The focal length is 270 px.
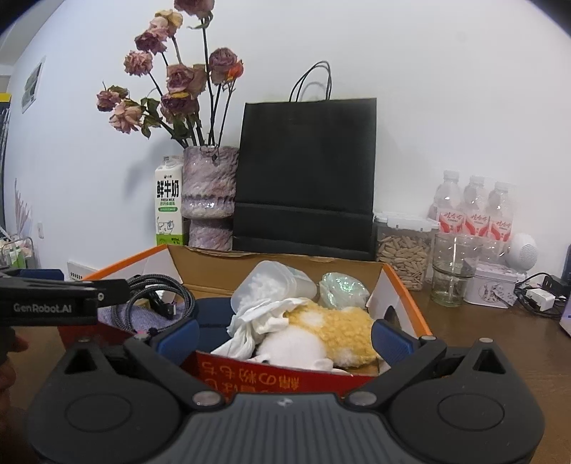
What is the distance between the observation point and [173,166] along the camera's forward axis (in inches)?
21.38

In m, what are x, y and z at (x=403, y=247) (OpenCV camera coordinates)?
(0.198, -0.018, 0.419)

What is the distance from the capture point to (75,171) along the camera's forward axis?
79.4 centimetres

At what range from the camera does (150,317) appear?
25.6 cm

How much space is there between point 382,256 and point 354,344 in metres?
0.259

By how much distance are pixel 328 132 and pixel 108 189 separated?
0.762 meters

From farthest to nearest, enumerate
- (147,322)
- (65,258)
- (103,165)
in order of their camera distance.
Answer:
(65,258)
(103,165)
(147,322)

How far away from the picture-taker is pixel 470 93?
1.263ft

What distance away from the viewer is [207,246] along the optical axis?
0.534 meters

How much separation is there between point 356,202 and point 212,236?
29.4 centimetres

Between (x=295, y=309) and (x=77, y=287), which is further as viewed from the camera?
(x=295, y=309)

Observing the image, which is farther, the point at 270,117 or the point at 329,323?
the point at 270,117

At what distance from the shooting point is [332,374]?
133mm

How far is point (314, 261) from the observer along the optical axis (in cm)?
35.2

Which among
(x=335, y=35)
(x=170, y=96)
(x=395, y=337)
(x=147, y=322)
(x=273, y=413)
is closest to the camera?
(x=273, y=413)

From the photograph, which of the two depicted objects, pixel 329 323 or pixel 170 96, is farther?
pixel 170 96

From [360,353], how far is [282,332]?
72 millimetres

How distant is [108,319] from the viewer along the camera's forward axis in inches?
8.51

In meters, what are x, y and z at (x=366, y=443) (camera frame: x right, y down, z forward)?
(0.016, 0.036, 0.040)

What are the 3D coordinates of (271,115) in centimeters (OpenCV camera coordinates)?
(-2.7, -26.1, 43.8)

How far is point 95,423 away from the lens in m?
0.037

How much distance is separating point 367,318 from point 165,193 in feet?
1.693

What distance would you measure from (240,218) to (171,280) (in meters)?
0.250
